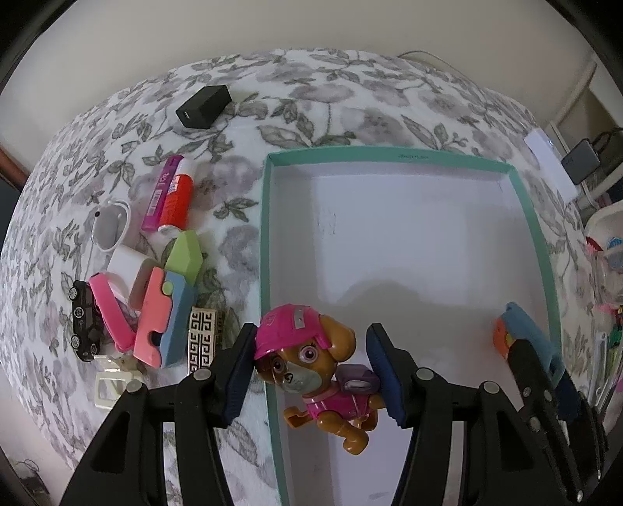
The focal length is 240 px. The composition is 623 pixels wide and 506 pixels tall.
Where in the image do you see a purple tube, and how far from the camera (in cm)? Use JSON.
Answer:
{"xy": [162, 190], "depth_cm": 18.4}

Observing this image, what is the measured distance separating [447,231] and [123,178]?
347 mm

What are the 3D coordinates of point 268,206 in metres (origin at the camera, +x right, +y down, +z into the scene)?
(-0.029, -0.042, 0.158)

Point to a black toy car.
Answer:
[84, 320]

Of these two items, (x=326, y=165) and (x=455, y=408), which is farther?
(x=326, y=165)

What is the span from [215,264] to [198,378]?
0.114 meters

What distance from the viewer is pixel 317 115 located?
0.211 metres

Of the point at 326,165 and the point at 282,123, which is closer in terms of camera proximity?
the point at 326,165

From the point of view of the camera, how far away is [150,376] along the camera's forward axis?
0.148 metres

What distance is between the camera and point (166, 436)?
0.438 feet

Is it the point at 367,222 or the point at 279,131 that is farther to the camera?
the point at 279,131

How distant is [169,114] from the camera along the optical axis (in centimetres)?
23.4

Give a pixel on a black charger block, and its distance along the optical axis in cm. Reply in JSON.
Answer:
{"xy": [203, 105], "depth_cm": 19.3}

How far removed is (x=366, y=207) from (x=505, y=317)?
5.31 inches

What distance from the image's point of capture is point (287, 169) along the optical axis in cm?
17.7

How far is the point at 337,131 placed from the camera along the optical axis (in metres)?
0.204

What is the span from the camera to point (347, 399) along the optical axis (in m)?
0.093

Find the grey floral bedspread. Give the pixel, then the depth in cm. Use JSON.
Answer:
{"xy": [351, 97], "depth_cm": 22.1}

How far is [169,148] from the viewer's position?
0.697ft

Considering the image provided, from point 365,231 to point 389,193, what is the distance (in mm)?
41

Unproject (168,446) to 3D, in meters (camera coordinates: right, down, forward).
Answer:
(-0.118, 0.149, 0.131)

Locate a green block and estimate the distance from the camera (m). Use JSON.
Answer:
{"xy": [184, 256], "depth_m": 0.159}
